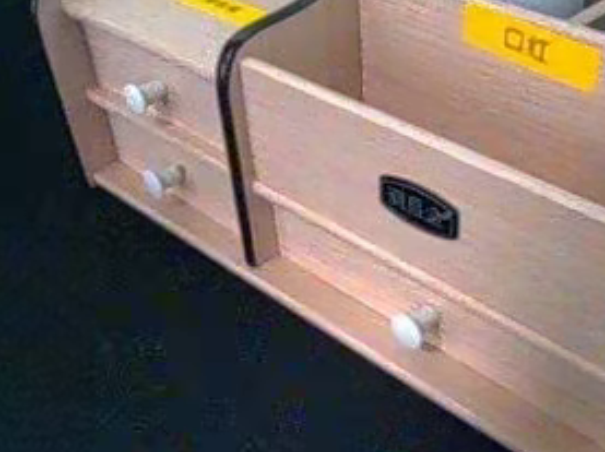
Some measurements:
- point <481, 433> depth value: 26.5 cm
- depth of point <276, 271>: 33.3 cm
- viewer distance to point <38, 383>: 30.3 cm
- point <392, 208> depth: 26.2 cm
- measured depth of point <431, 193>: 24.6 cm
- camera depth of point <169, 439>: 27.6 cm
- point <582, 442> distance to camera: 24.8 cm
